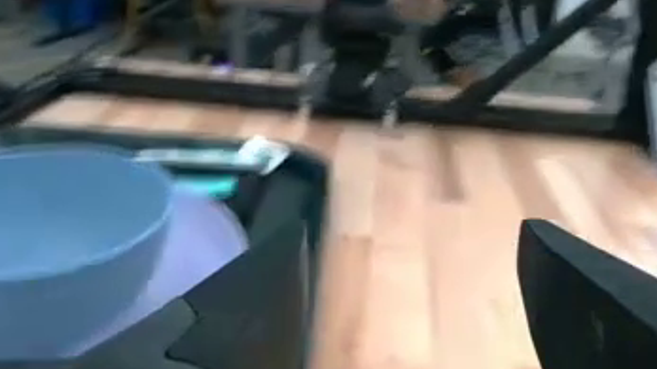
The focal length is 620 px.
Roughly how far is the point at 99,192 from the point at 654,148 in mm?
619

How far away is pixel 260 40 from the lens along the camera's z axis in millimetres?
2311

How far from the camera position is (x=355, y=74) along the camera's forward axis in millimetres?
756

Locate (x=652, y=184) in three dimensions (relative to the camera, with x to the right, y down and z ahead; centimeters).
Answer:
(34.8, 0.0, 63.7)

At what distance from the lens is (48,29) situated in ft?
13.732

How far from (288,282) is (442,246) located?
0.422 m

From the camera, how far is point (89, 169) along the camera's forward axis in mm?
407

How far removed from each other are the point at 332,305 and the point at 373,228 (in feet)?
0.375

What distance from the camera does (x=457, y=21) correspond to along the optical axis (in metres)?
2.259

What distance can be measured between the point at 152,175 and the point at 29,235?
0.087m

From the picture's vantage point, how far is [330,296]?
1.392 ft

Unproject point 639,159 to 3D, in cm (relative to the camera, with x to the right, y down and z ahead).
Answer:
(36.7, -2.9, 70.2)

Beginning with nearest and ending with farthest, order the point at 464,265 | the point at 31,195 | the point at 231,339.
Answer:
1. the point at 231,339
2. the point at 31,195
3. the point at 464,265

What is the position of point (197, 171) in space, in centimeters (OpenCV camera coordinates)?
(-11.9, -1.3, 57.1)

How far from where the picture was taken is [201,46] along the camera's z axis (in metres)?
2.632

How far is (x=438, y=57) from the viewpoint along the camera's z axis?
2.340 metres

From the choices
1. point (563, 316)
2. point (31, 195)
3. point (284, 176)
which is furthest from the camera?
point (284, 176)

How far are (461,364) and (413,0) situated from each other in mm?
1693

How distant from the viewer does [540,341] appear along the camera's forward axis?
3.77 inches

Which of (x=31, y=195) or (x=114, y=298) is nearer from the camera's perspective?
(x=114, y=298)

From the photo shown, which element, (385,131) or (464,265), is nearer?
(464,265)

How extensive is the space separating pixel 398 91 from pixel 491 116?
4.79 inches

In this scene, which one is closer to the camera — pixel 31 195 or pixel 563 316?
pixel 563 316
